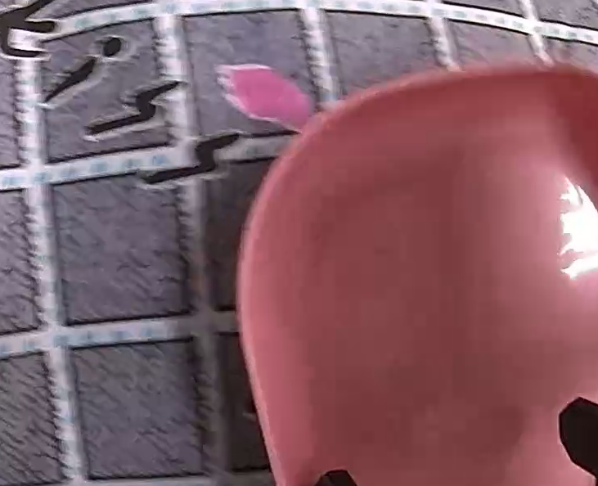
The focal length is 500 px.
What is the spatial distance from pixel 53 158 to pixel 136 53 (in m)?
0.04

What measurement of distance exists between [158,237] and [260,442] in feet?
0.19

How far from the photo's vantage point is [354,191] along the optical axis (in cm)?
12.7

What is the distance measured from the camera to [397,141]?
127 mm

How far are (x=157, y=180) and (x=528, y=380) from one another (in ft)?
0.38

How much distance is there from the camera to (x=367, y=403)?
12.6cm

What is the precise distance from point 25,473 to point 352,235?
10.6 cm

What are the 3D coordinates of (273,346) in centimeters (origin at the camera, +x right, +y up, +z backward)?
(-0.6, -2.4, -11.3)

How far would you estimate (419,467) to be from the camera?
12.7 cm

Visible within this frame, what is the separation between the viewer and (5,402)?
0.11 m

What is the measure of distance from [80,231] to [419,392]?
0.10 metres

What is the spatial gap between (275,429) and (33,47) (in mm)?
115

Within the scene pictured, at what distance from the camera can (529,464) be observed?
132 millimetres

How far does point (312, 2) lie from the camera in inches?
5.04

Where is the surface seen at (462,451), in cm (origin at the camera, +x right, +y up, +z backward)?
(5.0, -5.5, -13.0)

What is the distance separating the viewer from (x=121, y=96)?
0.385 feet

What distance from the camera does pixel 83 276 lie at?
0.11 m

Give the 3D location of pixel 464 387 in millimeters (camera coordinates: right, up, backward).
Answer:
(48, -37, -132)
